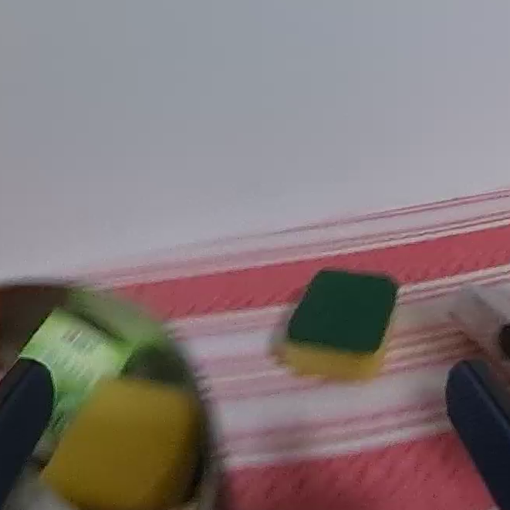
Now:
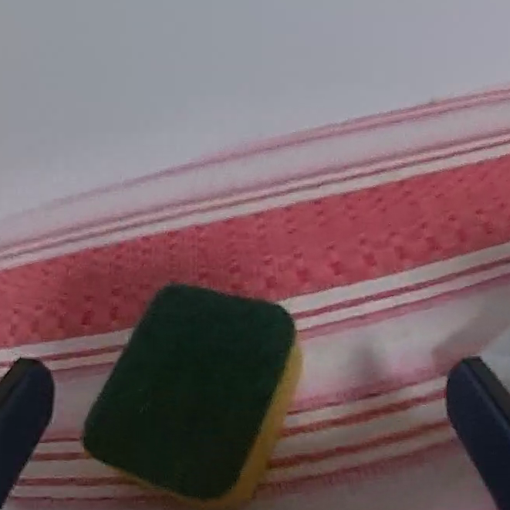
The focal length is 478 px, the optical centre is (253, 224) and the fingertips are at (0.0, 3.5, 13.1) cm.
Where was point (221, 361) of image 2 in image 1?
[358, 303]
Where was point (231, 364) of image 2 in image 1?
[363, 310]
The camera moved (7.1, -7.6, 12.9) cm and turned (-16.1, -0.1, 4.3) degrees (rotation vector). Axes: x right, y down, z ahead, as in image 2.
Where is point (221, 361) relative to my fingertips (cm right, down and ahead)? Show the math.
In image 1: (358, 303)
Lens distortion: small
Corrected for the turn = (358, 303) rotated by (16.1, 0.1, -4.3) degrees = (359, 160)
Shift in y = 160 - 361 = -201 px
Pixels from centre = 160 - 224 = -64 px
Depth = (focal length * move down - pixels from centre * move ahead) / shift = (478 * (-7.6) - (-64) * 12.9) / (-201) = (-3632.8 - (-825.6)) / (-201) = -2807.2 / (-201) = 14.0 cm
Right of the camera = (x - centre x) * depth / focal length = (221 - 253) * 14.0 / 478 = -0.9 cm
Down from the camera = (y - centre y) * depth / focal length = (361 - 224) * 14.0 / 478 = 4.0 cm
From the fingertips = (right, down, depth) - fingertips = (-0.9, 4.0, 14.0) - (0.0, 3.5, 13.1) = (-0.9, 0.5, 0.9) cm
Between the fingers? maybe
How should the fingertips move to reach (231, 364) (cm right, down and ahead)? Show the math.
In image 1: (363, 310)
Lens distortion: small
Corrected for the turn = (363, 310) rotated by (16.1, 0.1, -4.3) degrees = (364, 166)
Shift in y = 166 - 364 = -198 px
Pixels from centre = 166 - 224 = -58 px
Depth = (focal length * move down - pixels from centre * move ahead) / shift = (478 * (-7.6) - (-58) * 12.9) / (-198) = (-3632.8 - (-748.2)) / (-198) = -2884.6 / (-198) = 14.6 cm
Right of the camera ≈ -0.7 cm
Down from the camera ≈ 4.4 cm
From the fingertips = (right, down, depth) - fingertips = (-0.7, 4.4, 14.6) - (0.0, 3.5, 13.1) = (-0.7, 0.9, 1.5) cm
Between the fingers? maybe
